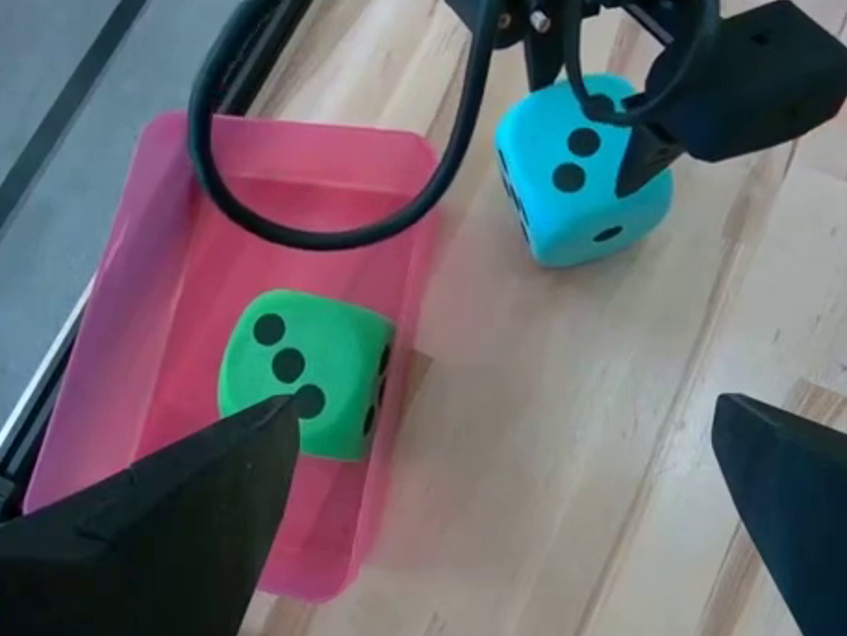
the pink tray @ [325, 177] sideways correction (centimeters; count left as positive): 10.0
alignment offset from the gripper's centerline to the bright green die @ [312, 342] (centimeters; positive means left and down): 8.3, 6.3
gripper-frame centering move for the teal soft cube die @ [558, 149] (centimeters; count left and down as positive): -4.3, -2.8
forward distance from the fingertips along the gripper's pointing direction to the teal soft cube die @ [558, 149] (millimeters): 228
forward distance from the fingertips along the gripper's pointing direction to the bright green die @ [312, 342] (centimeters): 18.3
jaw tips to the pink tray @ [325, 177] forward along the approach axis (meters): 0.318
